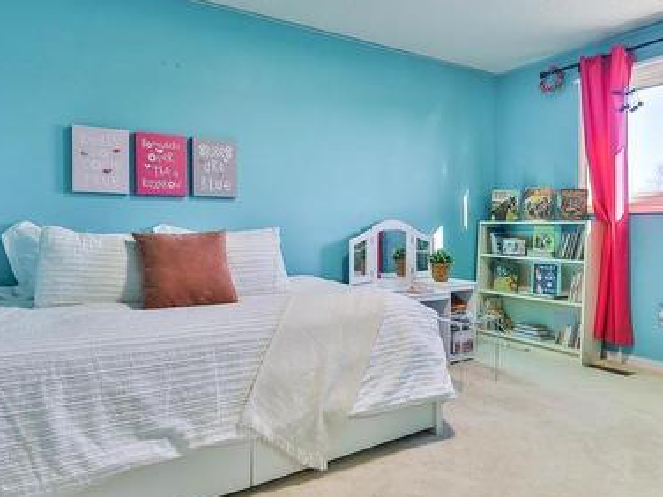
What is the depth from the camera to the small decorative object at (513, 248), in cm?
352.5
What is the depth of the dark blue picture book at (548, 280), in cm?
332.2
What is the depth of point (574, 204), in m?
3.227
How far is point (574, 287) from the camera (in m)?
3.162
